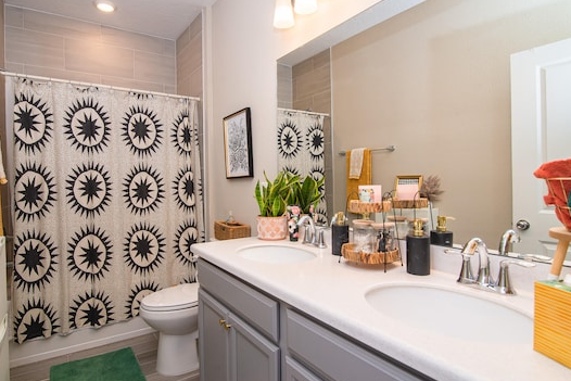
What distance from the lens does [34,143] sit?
2.00 m

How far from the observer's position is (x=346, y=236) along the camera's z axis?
4.45 feet

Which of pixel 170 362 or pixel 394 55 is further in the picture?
pixel 170 362

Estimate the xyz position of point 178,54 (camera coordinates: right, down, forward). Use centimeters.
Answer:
(-107, -135, 307)

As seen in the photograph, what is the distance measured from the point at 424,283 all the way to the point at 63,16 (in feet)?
10.9

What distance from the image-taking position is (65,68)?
2593 millimetres

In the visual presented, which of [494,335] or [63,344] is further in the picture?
[63,344]

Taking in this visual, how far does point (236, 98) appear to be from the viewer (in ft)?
7.35

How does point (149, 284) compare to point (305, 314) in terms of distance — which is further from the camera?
point (149, 284)

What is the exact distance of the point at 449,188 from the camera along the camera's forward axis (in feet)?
3.69

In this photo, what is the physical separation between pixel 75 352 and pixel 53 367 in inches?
7.9

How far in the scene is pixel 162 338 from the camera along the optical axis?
6.51 feet

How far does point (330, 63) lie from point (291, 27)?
37 centimetres

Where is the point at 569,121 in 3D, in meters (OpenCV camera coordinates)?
(0.72, -0.18, 0.87)

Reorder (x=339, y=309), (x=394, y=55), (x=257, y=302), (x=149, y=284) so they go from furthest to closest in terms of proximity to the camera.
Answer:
(x=149, y=284), (x=394, y=55), (x=257, y=302), (x=339, y=309)

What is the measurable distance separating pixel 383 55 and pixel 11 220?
2.58m

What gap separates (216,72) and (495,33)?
198 centimetres

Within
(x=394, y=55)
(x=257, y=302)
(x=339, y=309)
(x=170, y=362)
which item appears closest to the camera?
(x=339, y=309)

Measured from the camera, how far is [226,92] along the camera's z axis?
2371mm

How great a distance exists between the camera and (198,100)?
262cm

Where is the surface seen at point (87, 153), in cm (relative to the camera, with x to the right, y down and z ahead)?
(-143, -27, 219)

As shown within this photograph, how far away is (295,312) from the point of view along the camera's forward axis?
943mm

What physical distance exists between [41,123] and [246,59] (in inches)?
57.0
